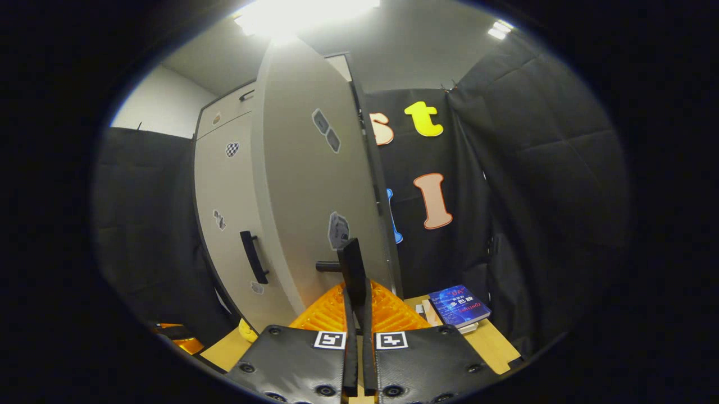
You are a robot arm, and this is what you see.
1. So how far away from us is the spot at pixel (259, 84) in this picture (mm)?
106 mm.
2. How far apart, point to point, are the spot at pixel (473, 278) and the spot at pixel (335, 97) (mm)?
1138 mm.
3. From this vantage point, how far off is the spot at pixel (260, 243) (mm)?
357 mm.
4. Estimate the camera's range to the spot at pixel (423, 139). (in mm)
886 mm.
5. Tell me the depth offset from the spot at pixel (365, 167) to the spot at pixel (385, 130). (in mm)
573 mm.
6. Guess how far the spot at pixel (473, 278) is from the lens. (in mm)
825 mm.
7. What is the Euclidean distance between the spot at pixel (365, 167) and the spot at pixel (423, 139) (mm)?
751 mm.
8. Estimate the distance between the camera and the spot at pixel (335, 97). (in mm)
237 mm.
